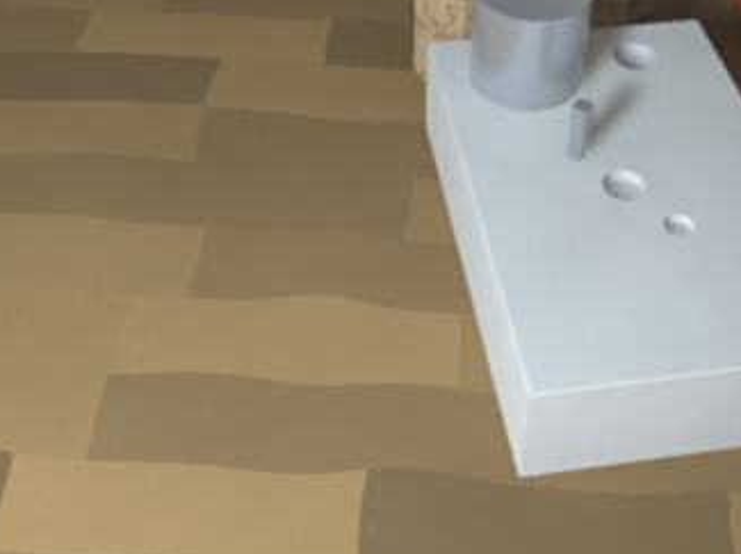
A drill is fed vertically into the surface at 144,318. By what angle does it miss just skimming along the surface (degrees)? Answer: 90
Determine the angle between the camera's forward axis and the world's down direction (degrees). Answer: 42
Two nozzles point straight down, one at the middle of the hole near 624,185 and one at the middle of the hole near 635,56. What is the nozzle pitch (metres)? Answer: 0.08
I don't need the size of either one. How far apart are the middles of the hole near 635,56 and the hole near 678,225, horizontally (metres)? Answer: 0.09
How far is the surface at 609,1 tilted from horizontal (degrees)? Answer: 90
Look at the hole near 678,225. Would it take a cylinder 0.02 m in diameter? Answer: no
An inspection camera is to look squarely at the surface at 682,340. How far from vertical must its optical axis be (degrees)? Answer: 0
